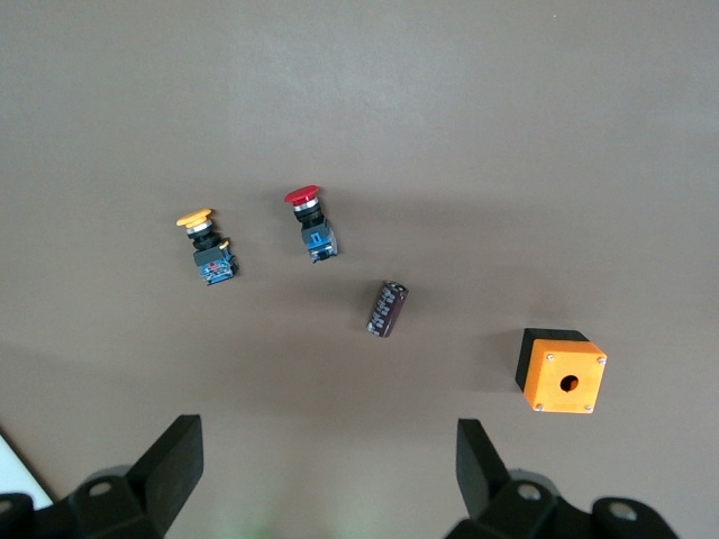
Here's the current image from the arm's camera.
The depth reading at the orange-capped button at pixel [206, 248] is 0.48 meters.
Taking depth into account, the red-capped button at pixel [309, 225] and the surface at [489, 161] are 0.21 meters apart.
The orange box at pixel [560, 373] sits 0.49 meters from the camera.
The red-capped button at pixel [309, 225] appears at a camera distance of 0.47 meters.
